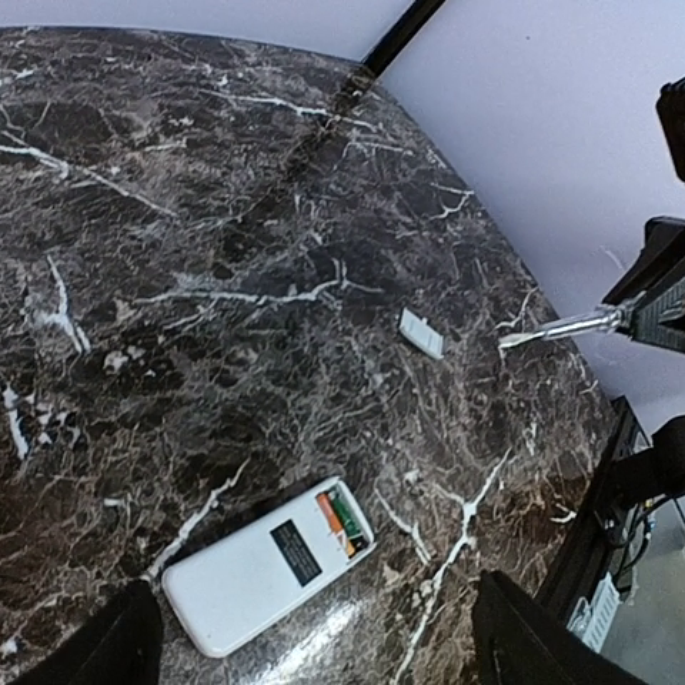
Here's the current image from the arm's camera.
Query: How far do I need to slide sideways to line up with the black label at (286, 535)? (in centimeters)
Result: 1.5 to the left
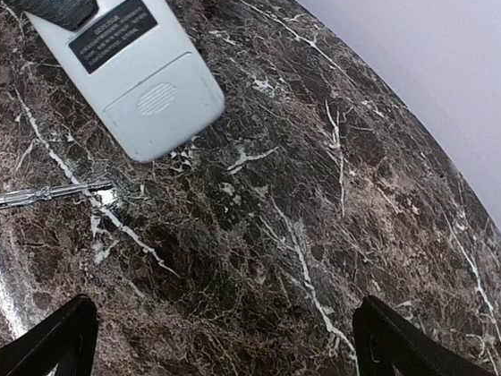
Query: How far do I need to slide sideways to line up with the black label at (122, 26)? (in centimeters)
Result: 4.4 to the left
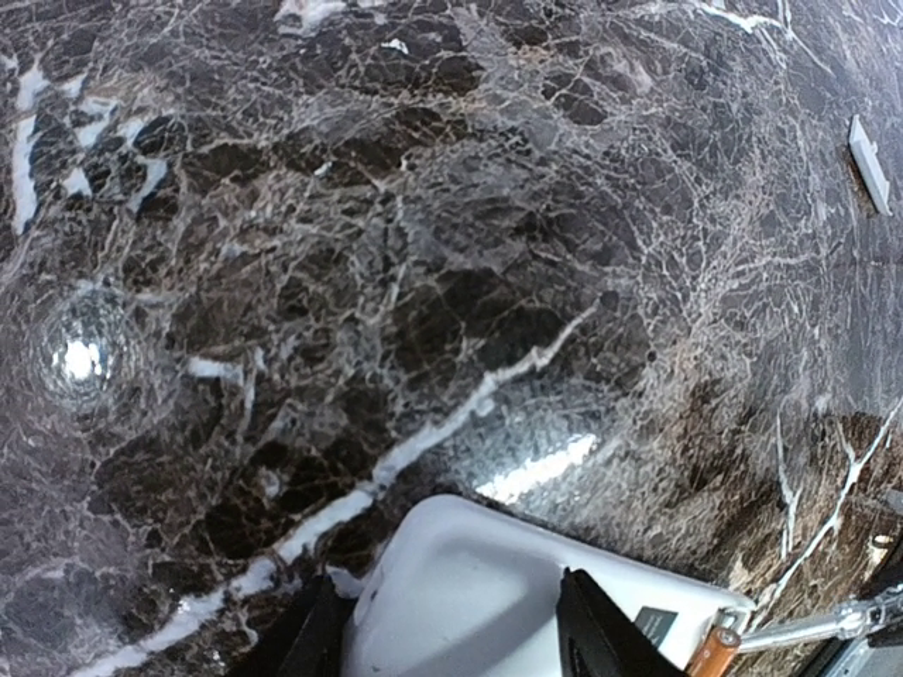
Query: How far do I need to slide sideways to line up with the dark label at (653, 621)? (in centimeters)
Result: 5.5 to the right
